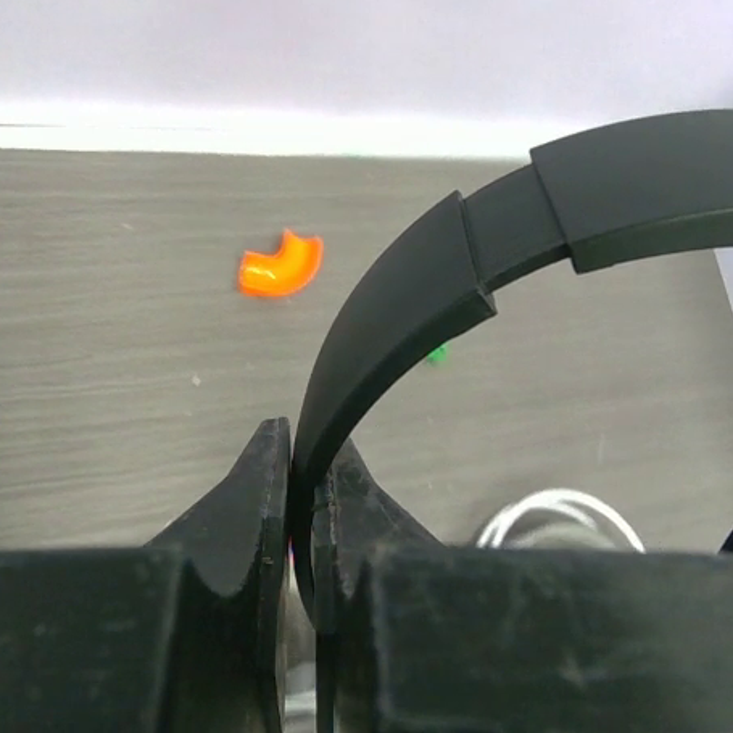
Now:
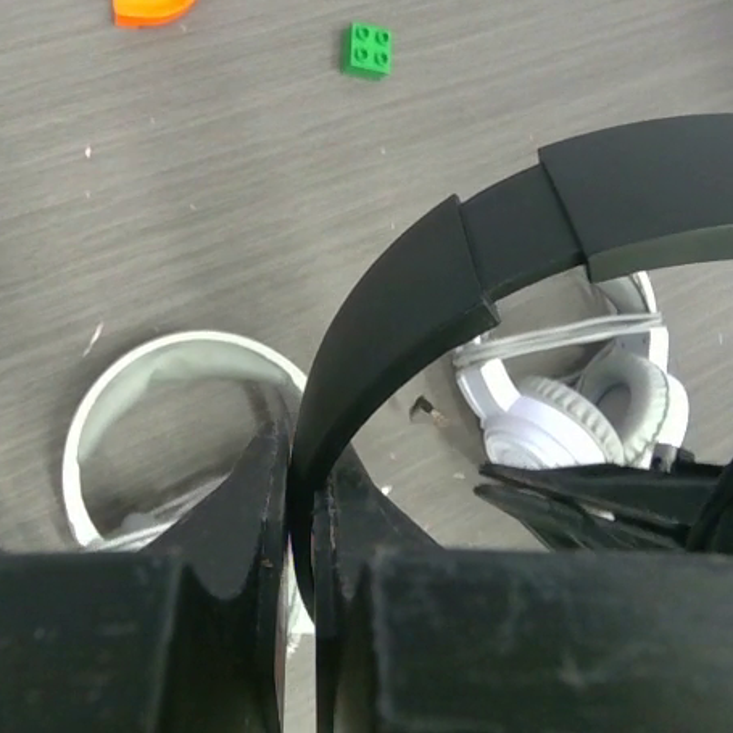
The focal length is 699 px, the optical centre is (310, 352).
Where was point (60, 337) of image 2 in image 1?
[137, 524]
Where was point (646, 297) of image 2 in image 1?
hidden
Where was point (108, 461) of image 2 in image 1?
hidden
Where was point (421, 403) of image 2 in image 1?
hidden
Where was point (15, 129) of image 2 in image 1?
[146, 354]
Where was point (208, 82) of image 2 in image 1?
[298, 345]
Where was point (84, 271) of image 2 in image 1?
[170, 473]
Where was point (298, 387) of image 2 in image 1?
hidden
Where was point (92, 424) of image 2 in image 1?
hidden
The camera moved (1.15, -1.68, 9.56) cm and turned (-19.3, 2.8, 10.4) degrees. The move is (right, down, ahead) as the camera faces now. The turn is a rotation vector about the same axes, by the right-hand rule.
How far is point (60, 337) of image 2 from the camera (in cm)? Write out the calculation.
Same point in image 1: (137, 524)
Lens distortion: small
With the camera's turn undone = (137, 524) rotated by (19.3, -2.8, -10.4) degrees = (119, 318)
Parallax in x = 119 - 60 = 59 px
Pixels from centre = 119 - 310 = -191 px
Depth = (focal length × move right - pixels from centre × move ahead) / parallax = (699 × 1.15 - (-191) × 9.56) / 59 = (803.85 - (-1825.96)) / 59 = 2629.81 / 59 = 44.6 cm
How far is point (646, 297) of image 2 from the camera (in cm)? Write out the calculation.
Same point in image 1: hidden, so can't triangulate
Depth ≈ 56.0 cm
